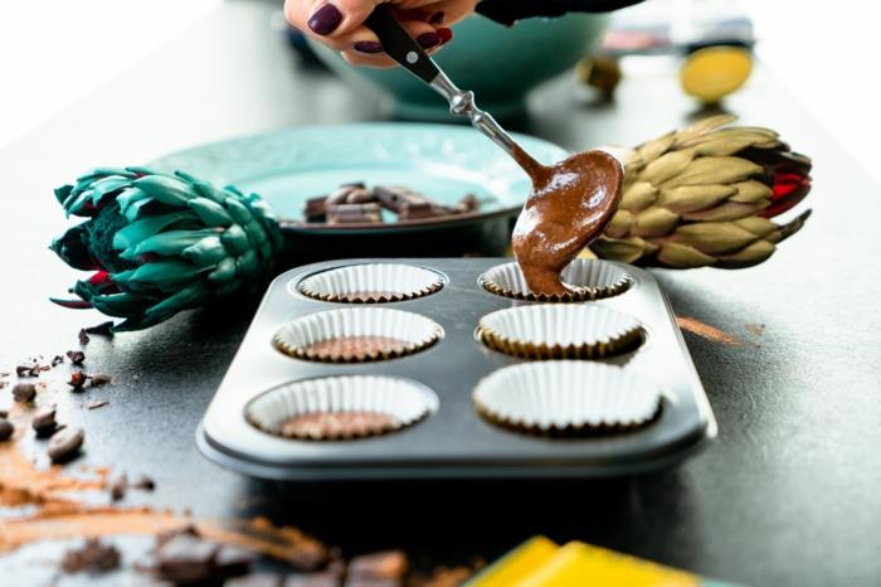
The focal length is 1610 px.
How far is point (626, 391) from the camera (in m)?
0.606
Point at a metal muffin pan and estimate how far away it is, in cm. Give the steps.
Position in the image: (453, 391)
Endpoints: (215, 394), (702, 391)
Apparent size = sqrt((702 - 215)^2 + (394 - 391)^2) = 487 px
Real size: about 17.4 cm
Distance = focal length * real size / apparent size = 1610 * 17.4 / 487 = 57.5 cm
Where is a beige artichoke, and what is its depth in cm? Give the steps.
Position in the image: (706, 197)
Endpoints: (590, 245), (809, 166)
Apparent size = sqrt((809 - 590)^2 + (245 - 166)^2) = 233 px
Real size: about 11.0 cm
Distance = focal length * real size / apparent size = 1610 * 11.0 / 233 = 76.0 cm
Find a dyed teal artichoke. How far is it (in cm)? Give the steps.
Position in the image: (161, 243)
Endpoints: (53, 243), (280, 243)
Apparent size = 280 - 53 = 227 px
Real size: about 10.1 cm
Distance = focal length * real size / apparent size = 1610 * 10.1 / 227 = 71.6 cm
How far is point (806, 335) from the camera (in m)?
0.724
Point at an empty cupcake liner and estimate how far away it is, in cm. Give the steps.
Position in the image: (341, 408)
Endpoints: (246, 413), (437, 401)
Apparent size = sqrt((437 - 246)^2 + (413 - 401)^2) = 191 px
Real size: about 7.3 cm
Distance = focal length * real size / apparent size = 1610 * 7.3 / 191 = 61.5 cm
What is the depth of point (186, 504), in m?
0.589
